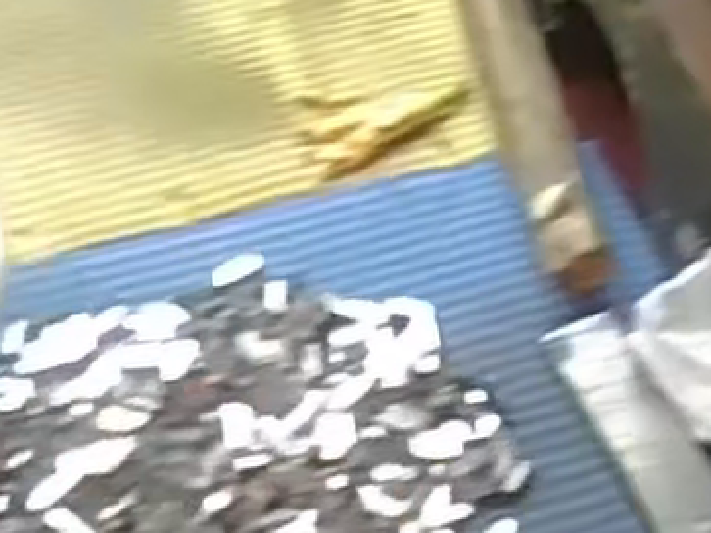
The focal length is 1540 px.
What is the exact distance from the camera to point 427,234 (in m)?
0.387

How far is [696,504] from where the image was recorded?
0.335 metres

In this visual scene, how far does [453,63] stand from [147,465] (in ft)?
0.492

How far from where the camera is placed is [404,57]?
0.423 meters

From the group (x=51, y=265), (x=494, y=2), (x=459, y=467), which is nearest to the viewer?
(x=459, y=467)

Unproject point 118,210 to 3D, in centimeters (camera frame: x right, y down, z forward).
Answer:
(-5.8, -1.4, 38.8)

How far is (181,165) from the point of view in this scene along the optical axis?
396mm

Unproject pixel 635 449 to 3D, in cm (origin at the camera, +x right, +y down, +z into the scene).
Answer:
(6.2, 4.1, 34.0)

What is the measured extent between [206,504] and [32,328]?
0.210 feet

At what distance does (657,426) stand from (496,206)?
7.8cm

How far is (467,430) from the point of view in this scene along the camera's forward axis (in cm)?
34.2

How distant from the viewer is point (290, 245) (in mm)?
381

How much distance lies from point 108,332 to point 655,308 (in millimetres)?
123

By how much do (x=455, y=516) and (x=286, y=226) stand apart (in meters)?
0.091

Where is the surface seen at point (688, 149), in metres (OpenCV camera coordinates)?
(0.076, -0.026, 0.345)

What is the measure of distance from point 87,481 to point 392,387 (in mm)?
68

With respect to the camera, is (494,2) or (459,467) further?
(494,2)

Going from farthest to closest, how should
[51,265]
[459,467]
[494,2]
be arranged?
[494,2] > [51,265] > [459,467]

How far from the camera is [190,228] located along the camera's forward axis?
38.7 cm

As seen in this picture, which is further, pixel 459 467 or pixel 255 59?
pixel 255 59

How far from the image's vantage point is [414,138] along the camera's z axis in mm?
405

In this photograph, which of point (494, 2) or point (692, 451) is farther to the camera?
point (494, 2)

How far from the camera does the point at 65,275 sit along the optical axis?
1.224 ft
